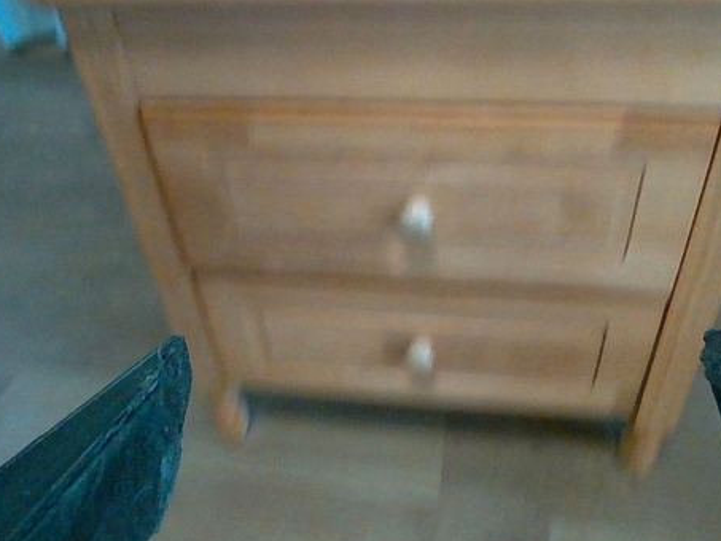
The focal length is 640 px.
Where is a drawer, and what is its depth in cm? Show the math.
Pixel: (473, 194)
Edge pixels: (159, 174), (694, 206)
Apparent span = √((694 - 159)² + (206 - 174)²) = 536 px
Actual span ≈ 37.4 cm
Depth = focal length · actual span / apparent span = 640 · 37.4 / 536 = 44.7 cm
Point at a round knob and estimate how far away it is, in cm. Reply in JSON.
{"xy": [416, 217], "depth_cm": 44.3}
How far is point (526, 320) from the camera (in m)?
0.506
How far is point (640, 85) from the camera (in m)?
0.377
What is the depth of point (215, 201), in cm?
46.9
